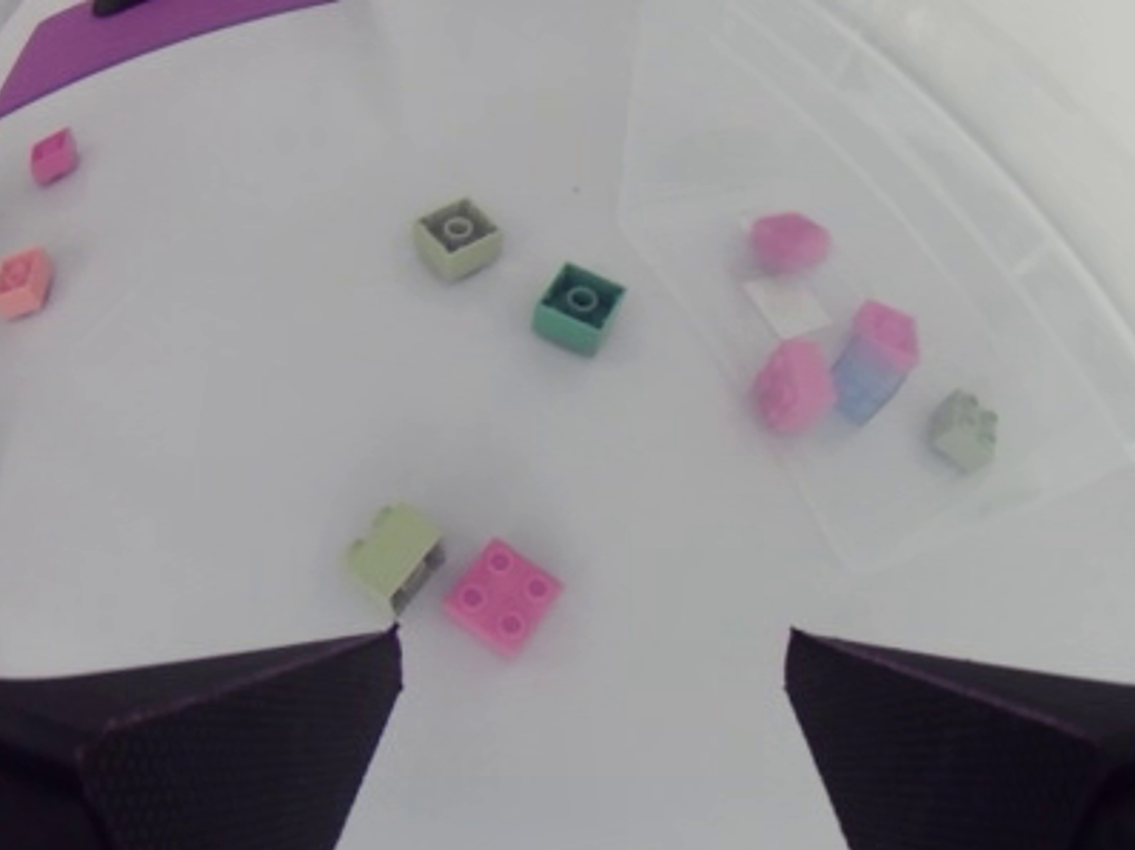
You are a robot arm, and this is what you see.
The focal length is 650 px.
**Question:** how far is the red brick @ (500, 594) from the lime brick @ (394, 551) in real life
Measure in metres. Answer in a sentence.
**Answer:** As the crow flies, the lime brick @ (394, 551) to the red brick @ (500, 594) is 0.040 m.

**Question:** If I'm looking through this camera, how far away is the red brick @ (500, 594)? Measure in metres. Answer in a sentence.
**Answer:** Looking through the camera, the red brick @ (500, 594) is about 0.223 m away.

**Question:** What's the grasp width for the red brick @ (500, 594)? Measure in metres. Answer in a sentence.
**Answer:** From the image, the width of the red brick @ (500, 594) is estimated at 0.031 m.

